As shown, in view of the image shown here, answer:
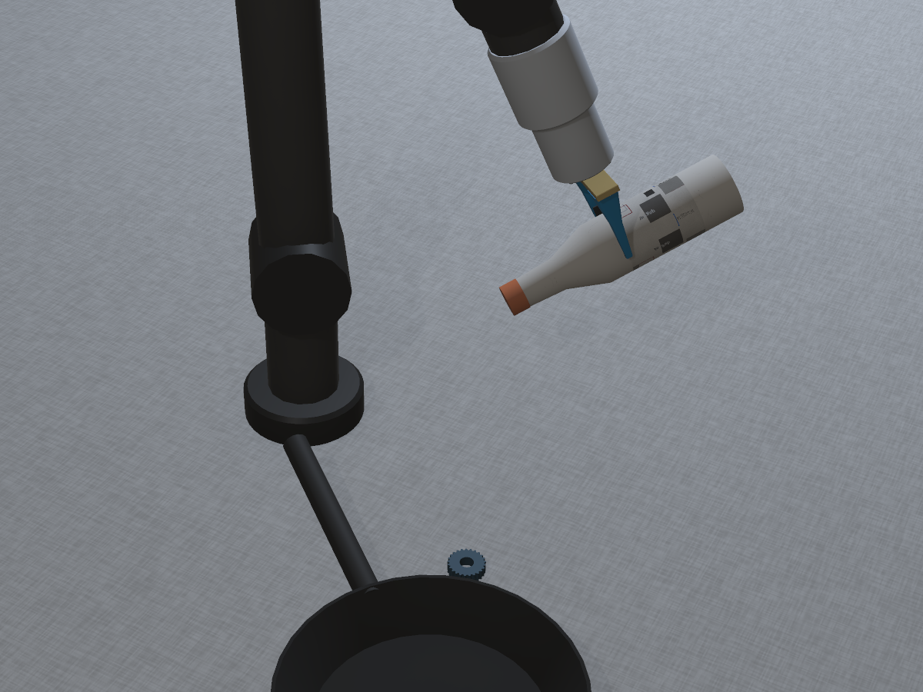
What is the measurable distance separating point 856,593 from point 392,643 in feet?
1.305

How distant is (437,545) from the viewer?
51.26 inches

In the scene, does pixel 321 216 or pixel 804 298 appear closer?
pixel 321 216

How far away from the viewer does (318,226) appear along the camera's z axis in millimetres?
1290

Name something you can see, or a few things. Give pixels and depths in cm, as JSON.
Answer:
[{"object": "bottle", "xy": [644, 230], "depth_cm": 134.9}]

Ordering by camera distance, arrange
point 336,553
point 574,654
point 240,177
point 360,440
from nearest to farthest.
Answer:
point 574,654 → point 336,553 → point 360,440 → point 240,177

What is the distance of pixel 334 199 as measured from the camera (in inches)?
69.30

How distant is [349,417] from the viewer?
55.29 inches

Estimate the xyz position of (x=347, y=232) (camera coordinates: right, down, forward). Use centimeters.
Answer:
(-13.0, -12.9, 170.3)

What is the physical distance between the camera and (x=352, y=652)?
1.193 metres

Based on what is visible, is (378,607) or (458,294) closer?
(378,607)

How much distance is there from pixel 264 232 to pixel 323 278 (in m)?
0.065

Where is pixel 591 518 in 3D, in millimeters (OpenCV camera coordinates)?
(116, 154, 1335)

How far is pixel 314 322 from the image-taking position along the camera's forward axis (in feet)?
4.350

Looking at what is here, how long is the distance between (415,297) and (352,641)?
0.503 m

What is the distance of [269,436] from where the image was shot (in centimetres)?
139.9

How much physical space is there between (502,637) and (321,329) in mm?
323

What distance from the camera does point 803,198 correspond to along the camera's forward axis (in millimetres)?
1795
